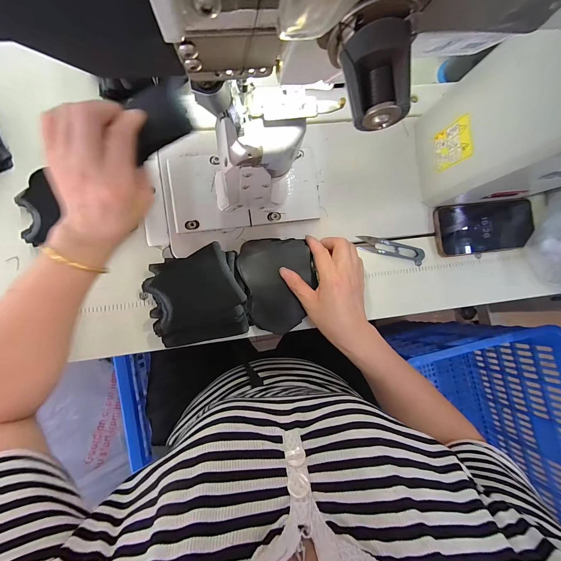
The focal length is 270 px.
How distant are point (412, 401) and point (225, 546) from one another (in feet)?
0.878

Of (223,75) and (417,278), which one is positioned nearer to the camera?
(223,75)

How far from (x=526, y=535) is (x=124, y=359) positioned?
0.555 metres

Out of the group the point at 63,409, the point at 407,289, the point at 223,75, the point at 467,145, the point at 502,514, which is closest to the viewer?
the point at 223,75

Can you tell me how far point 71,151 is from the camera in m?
0.211

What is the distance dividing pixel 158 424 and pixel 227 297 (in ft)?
0.940

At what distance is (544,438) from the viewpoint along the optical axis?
719mm

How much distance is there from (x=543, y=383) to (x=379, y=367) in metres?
0.657

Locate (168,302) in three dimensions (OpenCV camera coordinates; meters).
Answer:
(-0.143, 0.028, 0.349)

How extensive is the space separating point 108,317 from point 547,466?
1.097m

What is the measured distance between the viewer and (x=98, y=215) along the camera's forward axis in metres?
0.241

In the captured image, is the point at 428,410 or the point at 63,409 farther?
the point at 63,409

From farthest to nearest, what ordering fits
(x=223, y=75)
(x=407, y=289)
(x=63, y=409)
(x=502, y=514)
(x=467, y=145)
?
(x=63, y=409) → (x=407, y=289) → (x=467, y=145) → (x=502, y=514) → (x=223, y=75)

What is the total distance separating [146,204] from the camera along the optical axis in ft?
0.899

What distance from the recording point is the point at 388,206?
1.377 ft

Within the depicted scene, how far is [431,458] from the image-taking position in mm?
230

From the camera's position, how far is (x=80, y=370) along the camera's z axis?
0.647 meters

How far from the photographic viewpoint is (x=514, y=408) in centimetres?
78.3

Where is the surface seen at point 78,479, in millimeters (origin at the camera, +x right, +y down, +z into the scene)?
(-432, 427, 589)

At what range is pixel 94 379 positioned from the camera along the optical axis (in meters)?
0.663

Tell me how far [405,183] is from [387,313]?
7.73 inches

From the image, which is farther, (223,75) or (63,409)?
(63,409)

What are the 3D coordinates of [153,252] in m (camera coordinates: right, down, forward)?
(-0.177, -0.039, 0.381)
